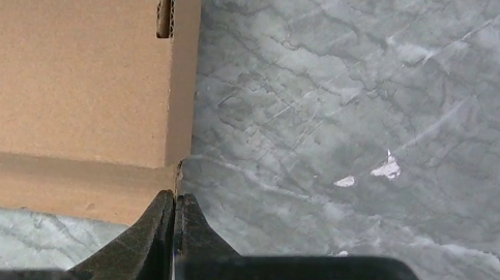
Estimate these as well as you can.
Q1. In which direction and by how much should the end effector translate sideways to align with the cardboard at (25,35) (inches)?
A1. left: 2.1 in

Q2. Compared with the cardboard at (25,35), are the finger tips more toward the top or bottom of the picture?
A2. bottom

